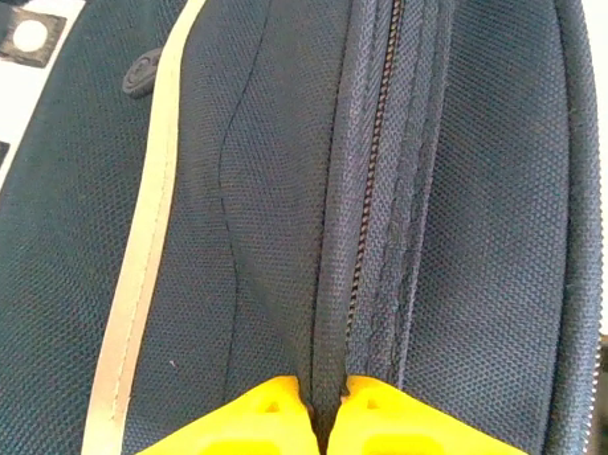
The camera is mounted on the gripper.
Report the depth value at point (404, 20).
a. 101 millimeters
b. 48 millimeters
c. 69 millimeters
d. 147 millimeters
a. 101 millimeters
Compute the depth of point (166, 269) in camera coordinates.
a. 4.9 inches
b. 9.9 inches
a. 4.9 inches
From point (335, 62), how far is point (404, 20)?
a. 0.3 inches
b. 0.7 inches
b. 0.7 inches
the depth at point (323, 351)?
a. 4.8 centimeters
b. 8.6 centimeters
b. 8.6 centimeters
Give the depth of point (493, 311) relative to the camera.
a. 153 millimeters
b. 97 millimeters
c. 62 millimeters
b. 97 millimeters
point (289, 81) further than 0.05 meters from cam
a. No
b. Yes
b. Yes
